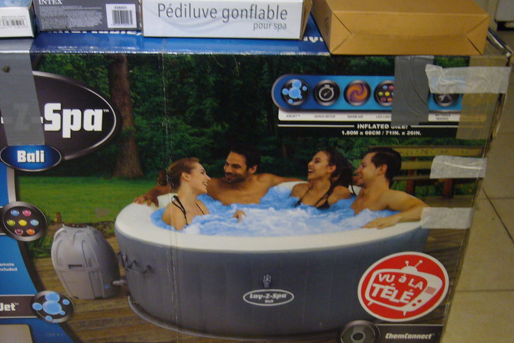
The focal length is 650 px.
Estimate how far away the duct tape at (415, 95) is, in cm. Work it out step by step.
Opposite edges: (414, 55), (410, 125)
Physical size ≈ 8.7 cm
Apparent size = √((414 - 410)² + (125 - 55)²) = 70 px
Depth = focal length · physical size / apparent size = 650 · 8.7 / 70 = 80.8 cm
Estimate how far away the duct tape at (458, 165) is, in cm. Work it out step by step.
Opposite edges: (430, 166), (486, 166)
Physical size ≈ 7.4 cm
Apparent size = 486 - 430 = 56 px
Depth = focal length · physical size / apparent size = 650 · 7.4 / 56 = 85.9 cm
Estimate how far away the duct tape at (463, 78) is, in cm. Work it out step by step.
Opposite edges: (427, 78), (509, 81)
Physical size ≈ 10.1 cm
Apparent size = √((509 - 427)² + (81 - 78)²) = 82 px
Depth = focal length · physical size / apparent size = 650 · 10.1 / 82 = 80.1 cm
